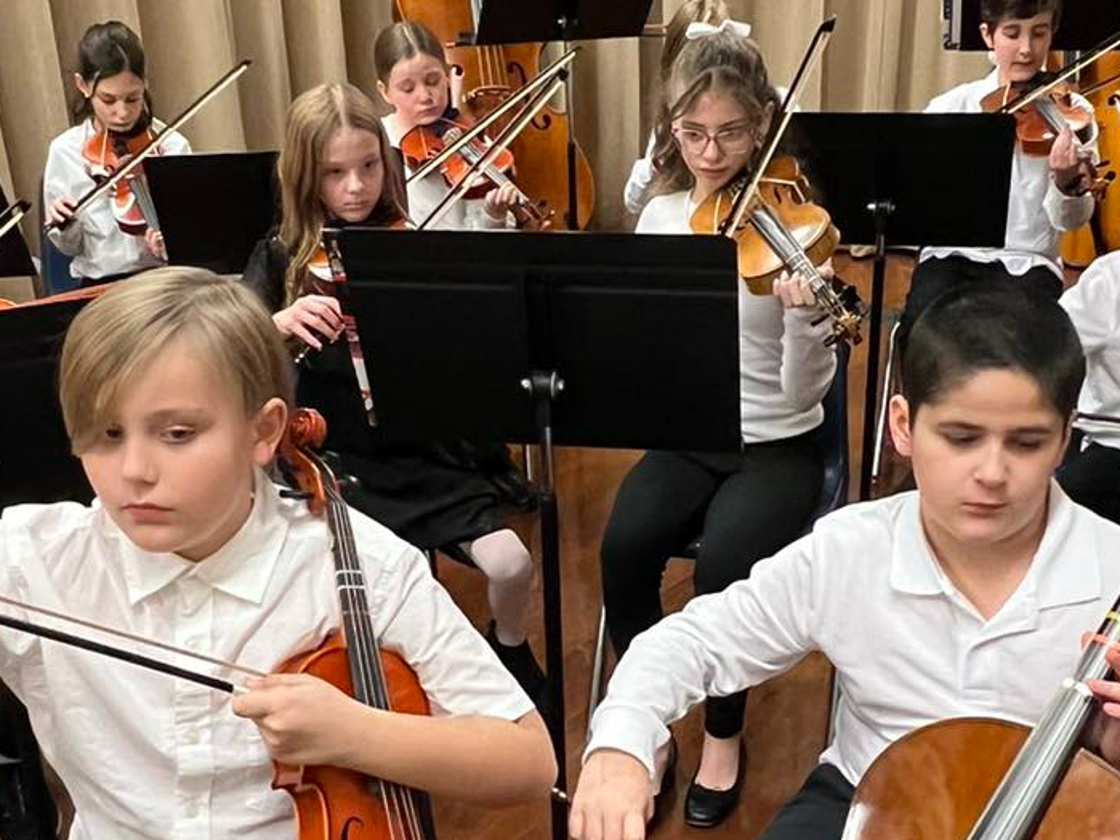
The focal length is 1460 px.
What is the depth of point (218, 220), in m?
2.854
